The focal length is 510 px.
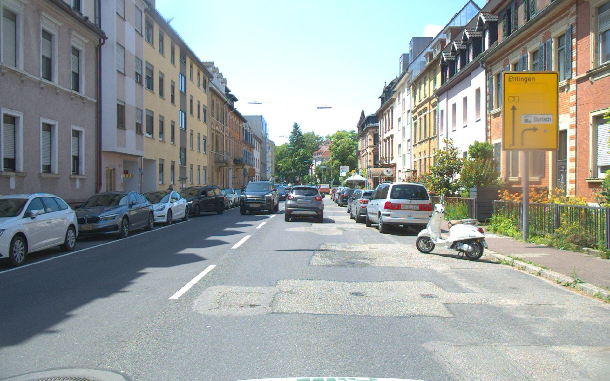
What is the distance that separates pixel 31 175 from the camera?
59.8 ft

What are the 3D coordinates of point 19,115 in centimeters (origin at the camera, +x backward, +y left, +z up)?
(-1750, 990, 234)

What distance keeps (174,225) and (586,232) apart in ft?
52.1

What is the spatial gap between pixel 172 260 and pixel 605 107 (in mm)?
13388

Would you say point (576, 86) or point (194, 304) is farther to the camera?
point (576, 86)

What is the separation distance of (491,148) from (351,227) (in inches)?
306

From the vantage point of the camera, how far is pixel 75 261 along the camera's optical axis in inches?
452

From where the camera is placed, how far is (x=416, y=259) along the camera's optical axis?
446 inches

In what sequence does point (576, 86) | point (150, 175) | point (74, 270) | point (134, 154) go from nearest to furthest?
point (74, 270), point (576, 86), point (134, 154), point (150, 175)

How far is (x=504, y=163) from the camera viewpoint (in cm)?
2424

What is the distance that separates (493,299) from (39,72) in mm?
17828

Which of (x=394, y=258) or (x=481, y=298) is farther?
(x=394, y=258)

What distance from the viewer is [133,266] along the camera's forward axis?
10.3 meters

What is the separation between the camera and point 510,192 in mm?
19699

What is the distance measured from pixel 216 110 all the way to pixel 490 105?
35.7 m

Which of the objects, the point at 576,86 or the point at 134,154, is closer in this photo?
the point at 576,86

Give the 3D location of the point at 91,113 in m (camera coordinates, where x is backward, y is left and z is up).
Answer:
(-23.23, 9.88, 3.17)

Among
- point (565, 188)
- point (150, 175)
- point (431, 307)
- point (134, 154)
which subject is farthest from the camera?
point (150, 175)

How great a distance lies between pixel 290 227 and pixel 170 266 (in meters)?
9.54

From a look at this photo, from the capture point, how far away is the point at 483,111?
26.7 metres

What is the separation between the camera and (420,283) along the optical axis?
8.37 metres

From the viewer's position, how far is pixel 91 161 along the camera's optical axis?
2322 cm

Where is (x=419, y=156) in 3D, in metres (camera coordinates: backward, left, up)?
(-43.89, -9.35, 2.53)
